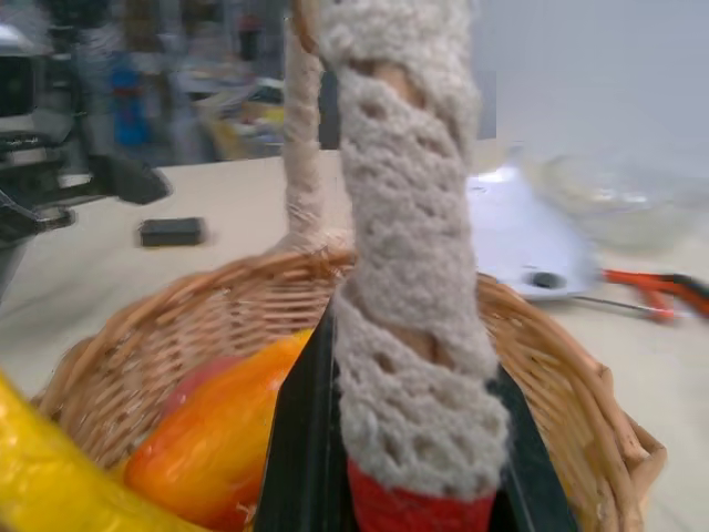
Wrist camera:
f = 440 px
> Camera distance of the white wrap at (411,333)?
approx. 5.9 cm
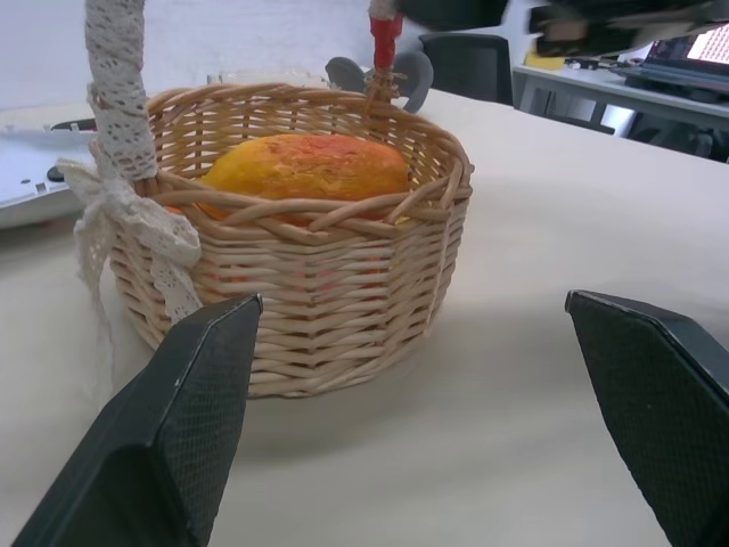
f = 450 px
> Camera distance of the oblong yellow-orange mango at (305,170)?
approx. 23.3 cm
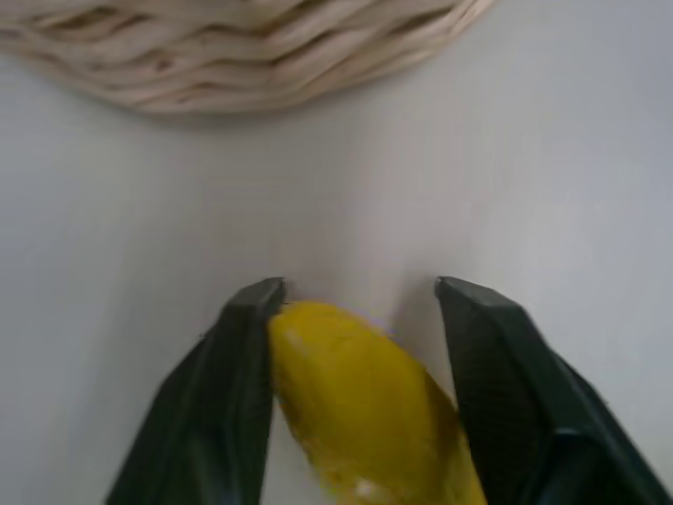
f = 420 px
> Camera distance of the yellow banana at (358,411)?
approx. 7.3 cm
